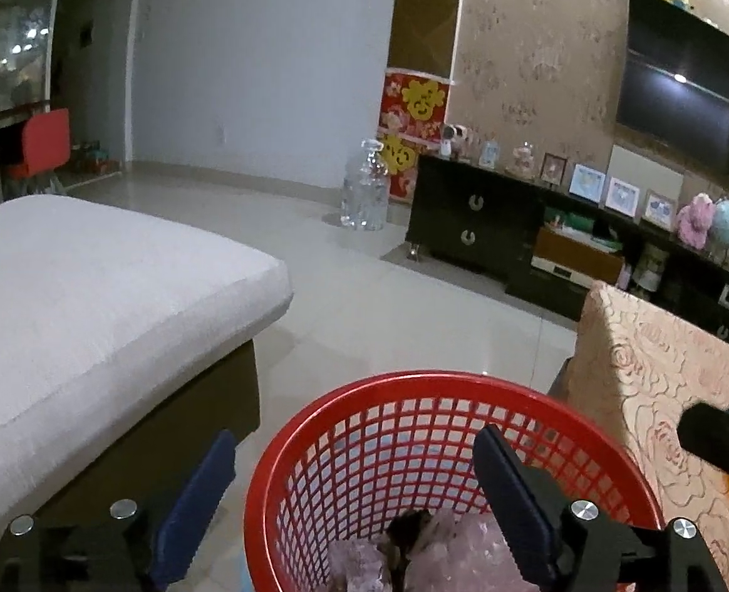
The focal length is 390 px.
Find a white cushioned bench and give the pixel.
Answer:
[7,319]

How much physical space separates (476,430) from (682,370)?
0.398 meters

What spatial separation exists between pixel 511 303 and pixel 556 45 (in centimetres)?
122.5

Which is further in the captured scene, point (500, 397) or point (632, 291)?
point (632, 291)

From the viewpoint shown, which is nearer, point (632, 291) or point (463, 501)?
point (463, 501)

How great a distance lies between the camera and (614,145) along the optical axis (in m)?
1.385

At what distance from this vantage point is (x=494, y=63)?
1.505m

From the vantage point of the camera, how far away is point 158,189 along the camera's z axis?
7.580 ft

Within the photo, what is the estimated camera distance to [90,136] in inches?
119.65

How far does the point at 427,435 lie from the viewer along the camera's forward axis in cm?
24.3

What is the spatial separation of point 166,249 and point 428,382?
1.120 feet

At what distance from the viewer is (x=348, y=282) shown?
4.496 feet

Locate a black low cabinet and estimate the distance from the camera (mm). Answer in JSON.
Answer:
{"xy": [477, 225], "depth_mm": 1417}

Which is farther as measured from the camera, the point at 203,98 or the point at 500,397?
the point at 203,98

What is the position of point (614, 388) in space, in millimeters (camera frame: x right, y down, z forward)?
(283, 96, 362)

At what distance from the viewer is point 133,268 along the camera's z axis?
0.366 m

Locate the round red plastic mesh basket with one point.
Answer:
(383, 413)

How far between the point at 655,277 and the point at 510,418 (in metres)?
1.515

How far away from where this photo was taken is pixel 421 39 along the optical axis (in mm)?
1583

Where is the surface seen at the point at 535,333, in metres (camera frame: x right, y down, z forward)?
(0.581, 0.117, 1.224)
